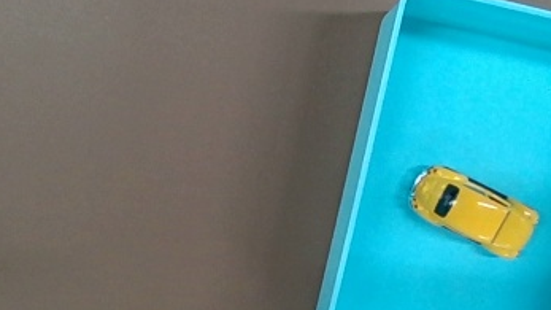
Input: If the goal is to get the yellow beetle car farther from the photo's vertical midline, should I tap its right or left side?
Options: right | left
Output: left
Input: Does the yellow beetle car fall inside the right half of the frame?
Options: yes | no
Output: yes
